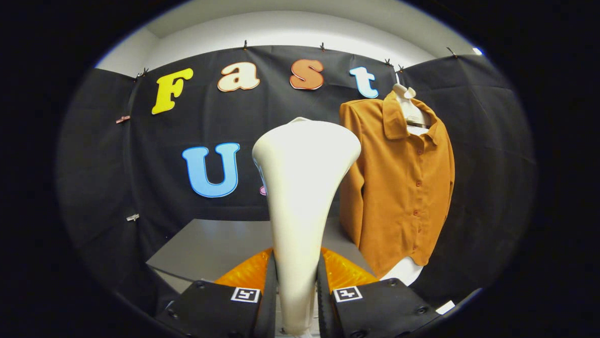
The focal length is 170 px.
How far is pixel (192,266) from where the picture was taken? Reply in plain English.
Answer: In camera coordinates, pixel (192,266) has a depth of 277 millimeters.
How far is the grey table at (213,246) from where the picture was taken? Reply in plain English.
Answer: In camera coordinates, the grey table at (213,246) has a depth of 372 millimeters.
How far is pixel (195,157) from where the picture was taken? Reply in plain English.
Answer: In camera coordinates, pixel (195,157) has a depth of 791 millimeters.
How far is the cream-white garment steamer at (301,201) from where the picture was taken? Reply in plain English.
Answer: In camera coordinates, the cream-white garment steamer at (301,201) has a depth of 112 millimeters.
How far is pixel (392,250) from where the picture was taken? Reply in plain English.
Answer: In camera coordinates, pixel (392,250) has a depth of 387 millimeters.
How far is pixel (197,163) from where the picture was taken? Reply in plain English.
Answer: In camera coordinates, pixel (197,163) has a depth of 799 millimeters.
